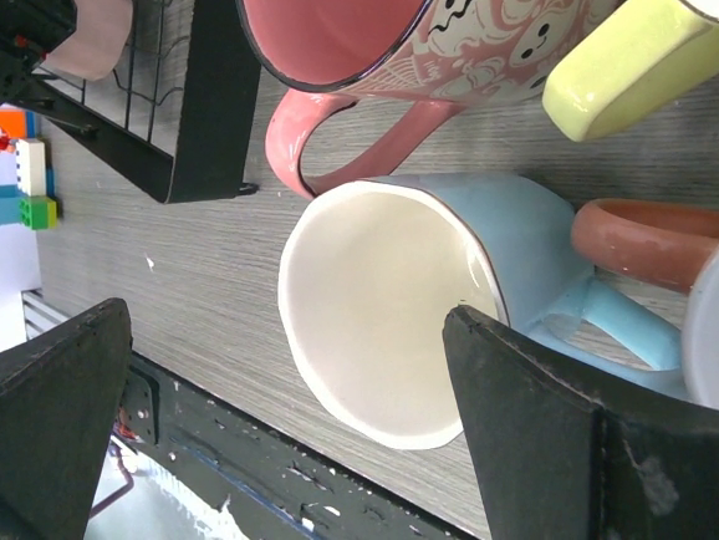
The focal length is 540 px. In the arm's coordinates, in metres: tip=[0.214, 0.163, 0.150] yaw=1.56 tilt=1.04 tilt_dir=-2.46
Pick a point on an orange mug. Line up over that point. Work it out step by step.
Orange mug: at (649, 240)
Where the gripper would land: (426, 279)
Gap right in the picture ≈ 0.072 m
Gap up in the picture ≈ 0.022 m
Picture right, in the arm's axes = (cos(yaw), sin(yaw)) = (cos(1.56), sin(1.56)) = (0.011, 1.000)
Picture up, in the arm's axes = (-sin(yaw), cos(yaw)) = (-1.000, 0.011)
Move = gap right × picture right + gap up × picture up = 0.072 × (0.011, 1.000) + 0.022 × (-1.000, 0.011) = (-0.021, 0.072) m
New position = tip + move = (0.214, 0.163) + (-0.021, 0.072) = (0.193, 0.235) m
Length of the move = √((-0.021)² + 0.072²) = 0.075 m
Already lined up (within 0.02 m)? 0.075 ≥ 0.02, so no
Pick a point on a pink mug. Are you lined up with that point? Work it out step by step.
Pink mug: at (433, 24)
Where the gripper would land: (426, 279)
Gap right in the picture ≈ 0.028 m
Gap up in the picture ≈ 0.075 m
Picture right, in the arm's axes = (cos(yaw), sin(yaw)) = (cos(1.56), sin(1.56)) = (0.011, 1.000)
Picture up, in the arm's axes = (-sin(yaw), cos(yaw)) = (-1.000, 0.011)
Move = gap right × picture right + gap up × picture up = 0.028 × (0.011, 1.000) + 0.075 × (-1.000, 0.011) = (-0.075, 0.029) m
New position = tip + move = (0.214, 0.163) + (-0.075, 0.029) = (0.139, 0.192) m
Length of the move = √((-0.075)² + 0.029²) = 0.080 m
Lined up (within 0.02 m)? 0.080 ≥ 0.02, so no
